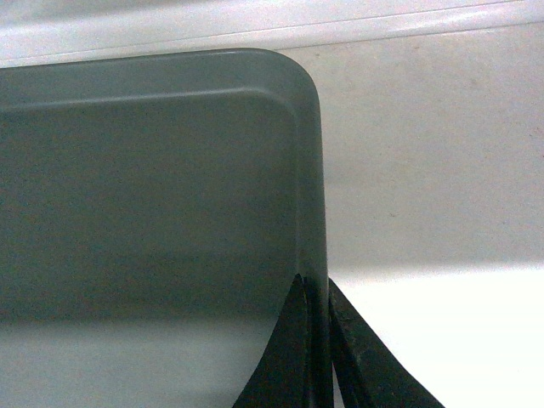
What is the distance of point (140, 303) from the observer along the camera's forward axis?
0.358 ft

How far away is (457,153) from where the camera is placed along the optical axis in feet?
0.735

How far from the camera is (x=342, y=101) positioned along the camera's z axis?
261 mm

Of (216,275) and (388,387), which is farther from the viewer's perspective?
(216,275)

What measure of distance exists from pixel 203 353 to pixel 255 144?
8.4 centimetres

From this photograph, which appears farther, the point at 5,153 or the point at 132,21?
the point at 132,21

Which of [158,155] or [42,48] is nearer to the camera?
[158,155]

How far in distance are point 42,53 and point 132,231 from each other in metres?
0.285

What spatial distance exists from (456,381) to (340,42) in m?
0.265

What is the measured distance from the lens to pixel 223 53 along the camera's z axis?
132mm

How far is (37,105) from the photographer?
0.485 feet

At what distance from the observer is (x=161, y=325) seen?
0.105 m

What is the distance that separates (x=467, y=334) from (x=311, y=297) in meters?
0.122

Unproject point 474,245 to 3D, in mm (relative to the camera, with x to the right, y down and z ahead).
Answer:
(111, 20, 191)

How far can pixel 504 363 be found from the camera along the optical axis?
0.157 metres

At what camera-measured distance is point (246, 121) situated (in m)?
0.149

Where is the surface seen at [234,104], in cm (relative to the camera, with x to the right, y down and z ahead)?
(-2.0, -4.8, 15.3)

